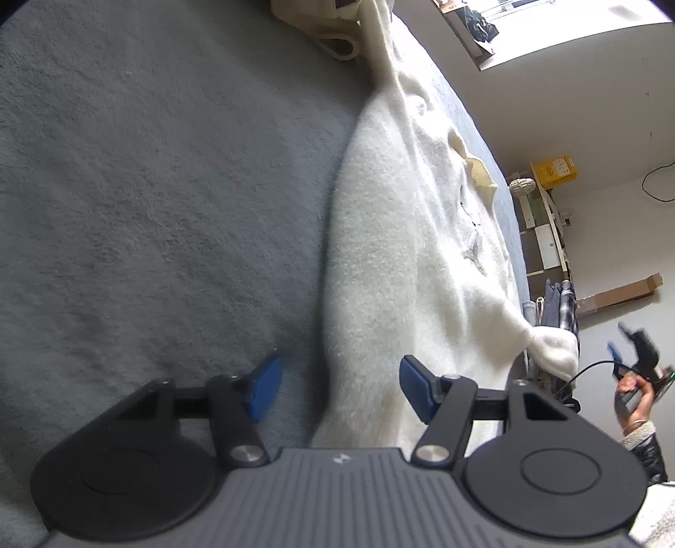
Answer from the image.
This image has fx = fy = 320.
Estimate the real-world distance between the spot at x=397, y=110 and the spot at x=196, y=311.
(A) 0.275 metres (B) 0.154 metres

A

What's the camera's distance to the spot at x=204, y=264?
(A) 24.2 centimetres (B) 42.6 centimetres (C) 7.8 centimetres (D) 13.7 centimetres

D

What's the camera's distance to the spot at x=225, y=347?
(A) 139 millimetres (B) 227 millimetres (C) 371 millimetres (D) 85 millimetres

A

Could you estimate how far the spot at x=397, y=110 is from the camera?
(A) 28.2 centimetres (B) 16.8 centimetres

A

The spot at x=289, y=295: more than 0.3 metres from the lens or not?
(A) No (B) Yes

A

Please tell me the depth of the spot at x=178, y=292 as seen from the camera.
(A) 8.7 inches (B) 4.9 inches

B

